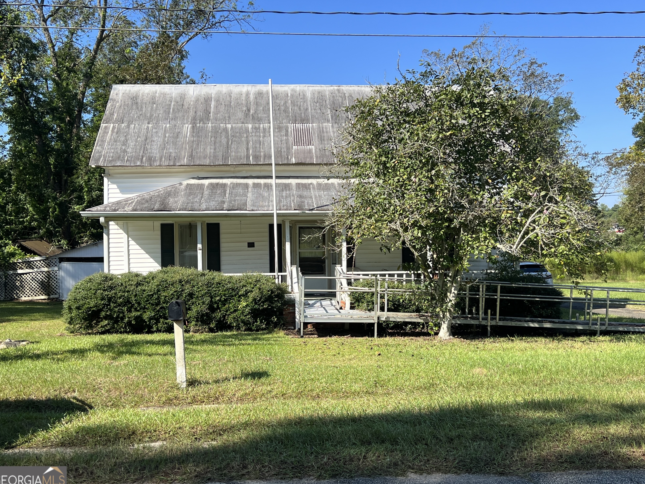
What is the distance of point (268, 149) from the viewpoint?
685 inches

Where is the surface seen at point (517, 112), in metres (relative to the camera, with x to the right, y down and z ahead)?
(3.96, -2.64, 10.71)

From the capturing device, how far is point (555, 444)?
4.55 m

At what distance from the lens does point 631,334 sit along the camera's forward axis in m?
12.1

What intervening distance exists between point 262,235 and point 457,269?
765 centimetres

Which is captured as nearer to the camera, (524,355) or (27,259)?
(524,355)

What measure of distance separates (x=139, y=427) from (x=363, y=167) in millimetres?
7155

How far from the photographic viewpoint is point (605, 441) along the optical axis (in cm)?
459

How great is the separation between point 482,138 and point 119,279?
838 centimetres

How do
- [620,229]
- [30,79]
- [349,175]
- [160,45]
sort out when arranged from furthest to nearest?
[160,45]
[30,79]
[620,229]
[349,175]

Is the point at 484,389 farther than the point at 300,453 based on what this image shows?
Yes

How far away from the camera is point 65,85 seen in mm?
24301

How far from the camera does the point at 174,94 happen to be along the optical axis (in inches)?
765

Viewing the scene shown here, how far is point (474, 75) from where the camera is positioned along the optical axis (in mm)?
10225

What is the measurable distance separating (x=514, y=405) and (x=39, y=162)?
23.8 metres

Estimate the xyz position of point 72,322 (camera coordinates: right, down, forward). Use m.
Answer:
(-5.47, 1.77, 11.60)

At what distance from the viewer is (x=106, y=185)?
674 inches

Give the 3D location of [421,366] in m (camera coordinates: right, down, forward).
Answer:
(1.54, 1.94, 8.23)

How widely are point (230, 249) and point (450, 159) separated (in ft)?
28.1

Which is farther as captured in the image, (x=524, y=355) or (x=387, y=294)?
(x=387, y=294)

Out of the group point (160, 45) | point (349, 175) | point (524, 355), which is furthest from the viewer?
point (160, 45)

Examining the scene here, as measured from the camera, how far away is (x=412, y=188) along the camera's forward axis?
10.0 metres

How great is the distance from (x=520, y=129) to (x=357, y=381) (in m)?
6.34
